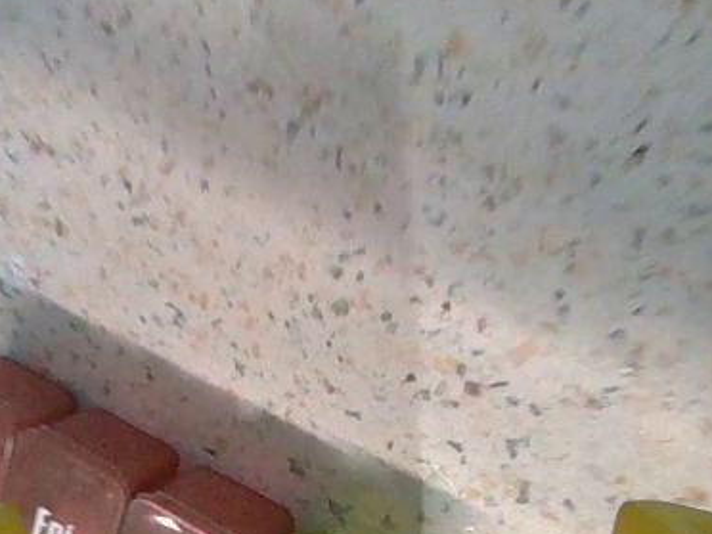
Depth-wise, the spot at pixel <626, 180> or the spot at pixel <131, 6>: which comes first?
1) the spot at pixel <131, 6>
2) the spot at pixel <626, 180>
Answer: 2) the spot at pixel <626, 180>
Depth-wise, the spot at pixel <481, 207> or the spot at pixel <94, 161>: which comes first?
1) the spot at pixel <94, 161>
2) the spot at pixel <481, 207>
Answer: 2) the spot at pixel <481, 207>
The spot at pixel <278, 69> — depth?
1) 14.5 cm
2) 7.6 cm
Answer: 1) 14.5 cm
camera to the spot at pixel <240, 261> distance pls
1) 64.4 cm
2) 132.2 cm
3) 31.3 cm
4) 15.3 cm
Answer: 4) 15.3 cm
